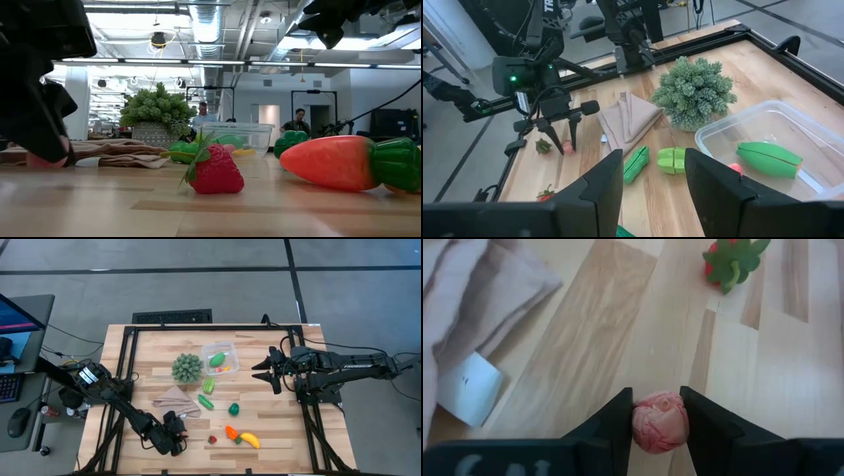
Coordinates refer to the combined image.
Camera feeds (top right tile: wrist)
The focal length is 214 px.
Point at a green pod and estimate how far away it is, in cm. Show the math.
Position in the image: (768, 158)
Endpoints: (762, 172), (773, 144)
Apparent size = √((773 − 762)² + (172 − 144)²) = 30 px
Real size ≈ 4.8 cm
Depth = focal length × real size / apparent size = 214 × 4.8 / 30 = 34.2 cm
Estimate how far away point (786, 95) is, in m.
0.46
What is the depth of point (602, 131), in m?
0.53
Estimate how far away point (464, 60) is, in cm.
364.9
